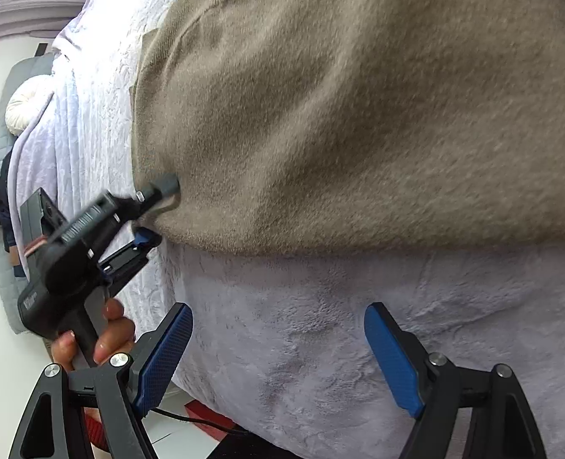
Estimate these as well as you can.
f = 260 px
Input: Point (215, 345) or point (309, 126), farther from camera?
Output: Point (215, 345)
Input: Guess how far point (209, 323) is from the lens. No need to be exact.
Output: Approximately 8 inches
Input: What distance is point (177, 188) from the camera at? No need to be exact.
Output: Approximately 8 inches
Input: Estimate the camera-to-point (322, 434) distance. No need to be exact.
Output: Approximately 6 inches
